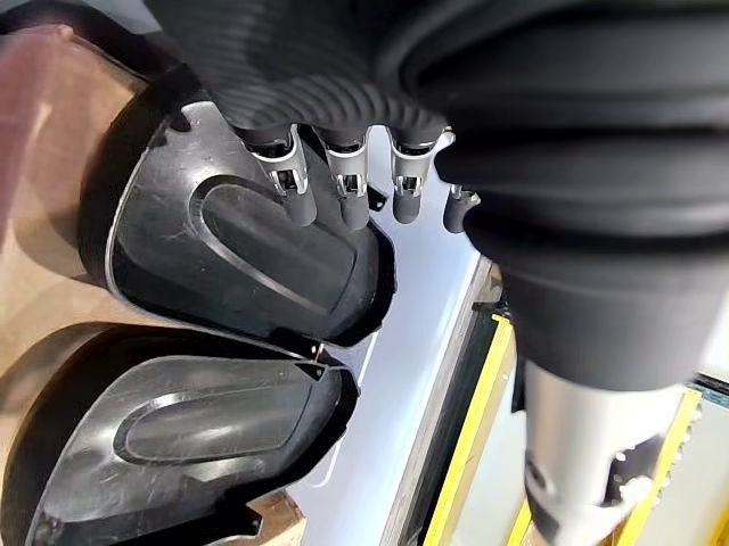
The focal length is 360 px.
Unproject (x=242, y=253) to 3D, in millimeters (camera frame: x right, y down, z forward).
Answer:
(-90, -28, 245)

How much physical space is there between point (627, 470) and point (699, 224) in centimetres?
4.9

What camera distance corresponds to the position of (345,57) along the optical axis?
64 millimetres

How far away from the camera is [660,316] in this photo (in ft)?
0.172

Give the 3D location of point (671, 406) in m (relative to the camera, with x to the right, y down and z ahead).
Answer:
(0.054, 0.020, 0.064)

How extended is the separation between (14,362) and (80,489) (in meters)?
0.082

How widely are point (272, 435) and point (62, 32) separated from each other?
0.295 m

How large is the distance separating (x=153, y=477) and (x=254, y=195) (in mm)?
197

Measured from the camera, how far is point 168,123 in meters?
0.153

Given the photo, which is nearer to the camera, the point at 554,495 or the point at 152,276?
the point at 554,495

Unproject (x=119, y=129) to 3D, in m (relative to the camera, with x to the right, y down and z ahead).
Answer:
(-0.117, -0.076, 0.166)

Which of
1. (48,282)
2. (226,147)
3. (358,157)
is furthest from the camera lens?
(226,147)

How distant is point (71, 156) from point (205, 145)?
0.204 ft

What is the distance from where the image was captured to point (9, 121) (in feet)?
0.488

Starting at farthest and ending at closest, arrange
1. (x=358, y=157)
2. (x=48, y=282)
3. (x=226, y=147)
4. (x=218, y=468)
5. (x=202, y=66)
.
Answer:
(x=218, y=468)
(x=226, y=147)
(x=48, y=282)
(x=358, y=157)
(x=202, y=66)

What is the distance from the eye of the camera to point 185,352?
21.1cm

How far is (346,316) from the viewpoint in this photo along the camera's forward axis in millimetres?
358

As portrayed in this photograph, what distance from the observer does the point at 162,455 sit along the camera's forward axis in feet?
0.772

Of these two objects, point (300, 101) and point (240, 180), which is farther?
point (240, 180)

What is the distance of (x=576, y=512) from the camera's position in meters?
0.073

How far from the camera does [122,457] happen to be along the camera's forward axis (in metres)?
0.213

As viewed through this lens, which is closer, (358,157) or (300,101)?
(300,101)

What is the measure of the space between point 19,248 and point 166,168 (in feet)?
0.242
